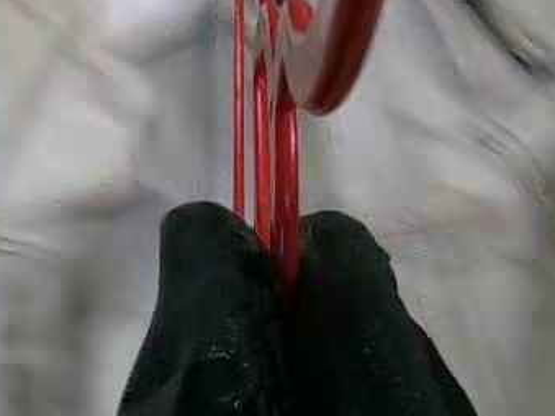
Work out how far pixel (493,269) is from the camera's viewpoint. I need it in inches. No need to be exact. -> Roughly 9 inches
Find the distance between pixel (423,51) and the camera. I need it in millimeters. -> Roughly 299 millimeters
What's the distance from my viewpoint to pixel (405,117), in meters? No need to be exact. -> Roughly 0.27 meters
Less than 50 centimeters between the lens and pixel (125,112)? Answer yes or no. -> Yes
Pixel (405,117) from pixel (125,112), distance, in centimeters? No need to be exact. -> Roughly 11 centimeters
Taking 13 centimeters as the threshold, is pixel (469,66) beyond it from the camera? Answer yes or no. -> Yes
